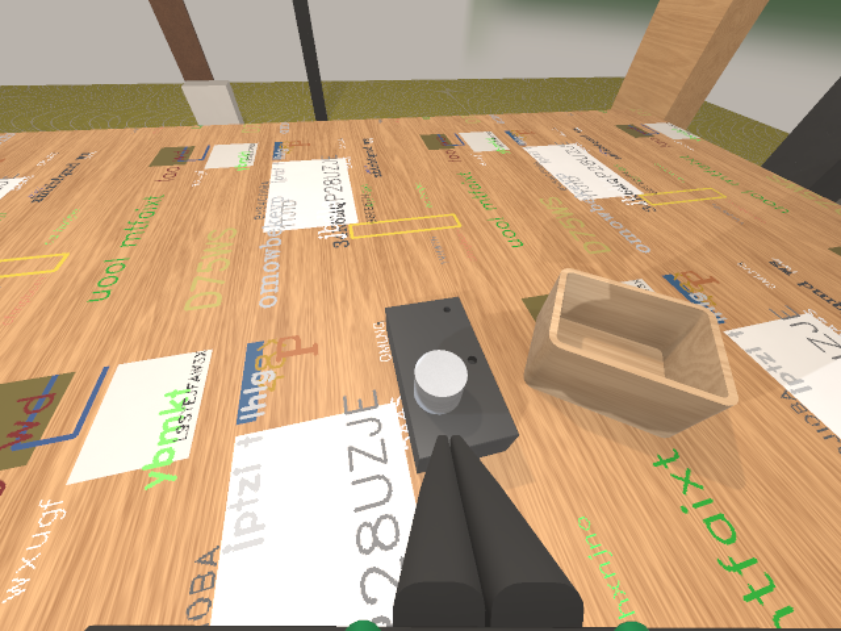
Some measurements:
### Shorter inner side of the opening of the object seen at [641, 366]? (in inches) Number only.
2.6

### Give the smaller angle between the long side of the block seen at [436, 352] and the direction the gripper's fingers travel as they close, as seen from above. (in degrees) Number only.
76

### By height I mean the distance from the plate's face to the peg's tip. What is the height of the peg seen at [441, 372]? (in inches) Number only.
0.8

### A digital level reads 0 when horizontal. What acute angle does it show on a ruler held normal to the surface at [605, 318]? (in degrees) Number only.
0

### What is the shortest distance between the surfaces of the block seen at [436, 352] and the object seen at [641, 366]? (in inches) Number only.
1.3

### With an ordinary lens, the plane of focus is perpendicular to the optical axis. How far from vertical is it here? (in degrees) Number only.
50

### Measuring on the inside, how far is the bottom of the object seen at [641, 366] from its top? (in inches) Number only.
1.7

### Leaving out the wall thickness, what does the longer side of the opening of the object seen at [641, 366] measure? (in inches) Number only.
3.4

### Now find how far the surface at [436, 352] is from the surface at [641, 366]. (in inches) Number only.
6.3

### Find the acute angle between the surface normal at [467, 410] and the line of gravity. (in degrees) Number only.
0

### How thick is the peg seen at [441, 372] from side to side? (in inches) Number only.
1.1

